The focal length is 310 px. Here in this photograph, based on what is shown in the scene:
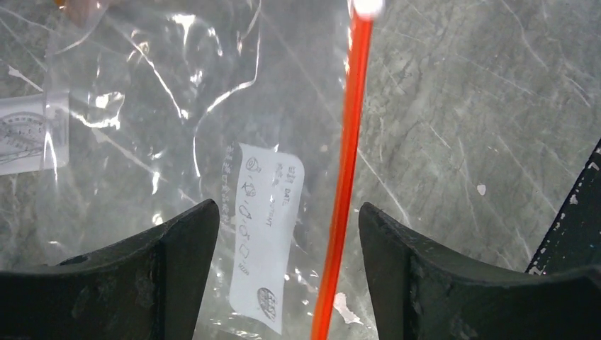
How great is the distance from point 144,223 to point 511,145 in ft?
1.217

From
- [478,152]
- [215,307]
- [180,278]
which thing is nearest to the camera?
[180,278]

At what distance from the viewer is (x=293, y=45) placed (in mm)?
324

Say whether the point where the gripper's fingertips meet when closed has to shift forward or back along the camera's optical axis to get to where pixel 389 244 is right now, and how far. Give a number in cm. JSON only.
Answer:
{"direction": "back", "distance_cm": 5.0}

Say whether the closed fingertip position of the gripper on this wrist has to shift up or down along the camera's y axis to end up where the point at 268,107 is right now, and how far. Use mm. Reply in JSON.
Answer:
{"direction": "up", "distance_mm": 84}

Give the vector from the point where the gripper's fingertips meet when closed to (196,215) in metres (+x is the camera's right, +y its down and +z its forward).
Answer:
(-0.035, 0.000, -0.027)

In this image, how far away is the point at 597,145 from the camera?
0.997 ft

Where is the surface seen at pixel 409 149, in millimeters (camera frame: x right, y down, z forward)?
(110, -22, 305)

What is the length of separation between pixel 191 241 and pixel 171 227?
0.012 meters

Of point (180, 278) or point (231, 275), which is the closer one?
point (180, 278)

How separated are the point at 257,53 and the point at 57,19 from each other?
0.224 meters

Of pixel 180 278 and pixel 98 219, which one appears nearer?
pixel 180 278

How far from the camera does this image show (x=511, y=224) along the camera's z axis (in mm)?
292

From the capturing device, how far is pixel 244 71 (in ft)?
1.048

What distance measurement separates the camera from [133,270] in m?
0.076

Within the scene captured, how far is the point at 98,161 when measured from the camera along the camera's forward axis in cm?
30.5

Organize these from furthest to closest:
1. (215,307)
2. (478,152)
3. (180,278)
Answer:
(478,152), (215,307), (180,278)

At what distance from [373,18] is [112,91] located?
287 mm

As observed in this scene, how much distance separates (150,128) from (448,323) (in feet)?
1.040

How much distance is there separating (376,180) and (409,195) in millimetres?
35

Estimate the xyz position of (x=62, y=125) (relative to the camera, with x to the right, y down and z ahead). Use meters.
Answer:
(-0.241, -0.047, 0.307)

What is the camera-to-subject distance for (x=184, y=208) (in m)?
0.297

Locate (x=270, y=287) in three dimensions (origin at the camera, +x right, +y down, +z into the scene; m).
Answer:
(-0.027, 0.108, 0.284)

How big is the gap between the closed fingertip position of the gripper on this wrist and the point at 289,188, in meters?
0.150

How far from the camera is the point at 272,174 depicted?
0.301 meters

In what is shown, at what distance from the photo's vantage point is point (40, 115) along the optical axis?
311 mm

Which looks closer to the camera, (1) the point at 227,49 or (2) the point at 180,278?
(2) the point at 180,278
